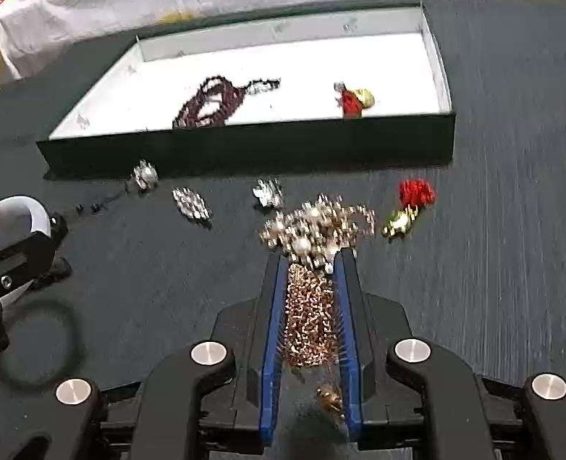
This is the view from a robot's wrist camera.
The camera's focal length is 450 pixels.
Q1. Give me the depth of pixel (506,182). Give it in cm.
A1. 24.6 centimetres.

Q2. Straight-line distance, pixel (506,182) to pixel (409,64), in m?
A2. 0.169 metres.

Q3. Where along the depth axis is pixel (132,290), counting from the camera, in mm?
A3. 248 millimetres.

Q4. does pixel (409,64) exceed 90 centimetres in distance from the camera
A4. No.

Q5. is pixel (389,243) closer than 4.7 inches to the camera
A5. No.

